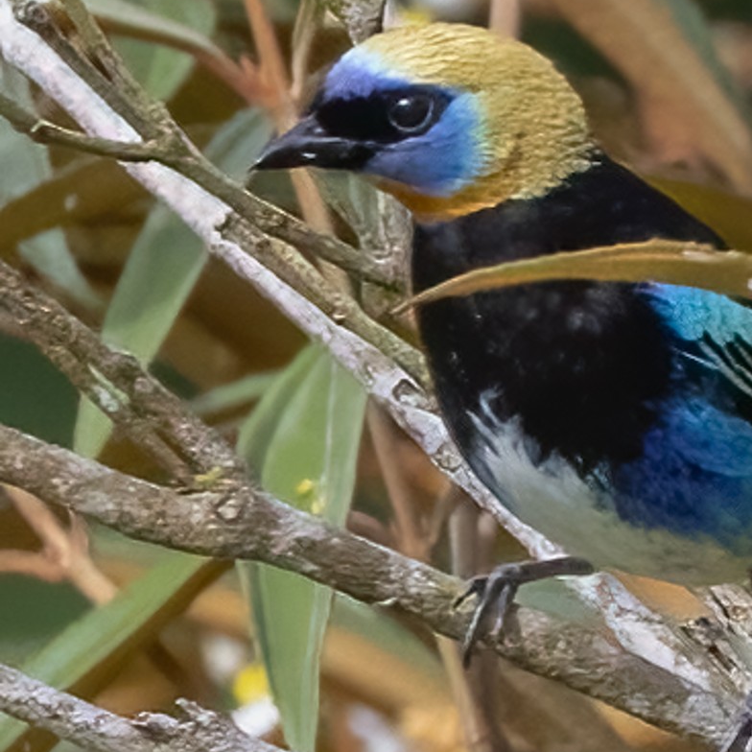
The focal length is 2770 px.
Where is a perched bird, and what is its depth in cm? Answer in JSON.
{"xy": [612, 358], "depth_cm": 36.4}
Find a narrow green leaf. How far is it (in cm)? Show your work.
Position in the image: (309, 482)
Edges: (288, 741), (312, 348)
Apparent size = √((312 - 288)² + (741 - 348)²) = 394 px
Real size ≈ 6.2 cm
Distance = focal length × real size / apparent size = 2770 × 6.2 / 394 = 43.6 cm
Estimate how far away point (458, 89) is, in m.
0.366
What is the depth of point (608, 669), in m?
0.319
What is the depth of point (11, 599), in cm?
54.6
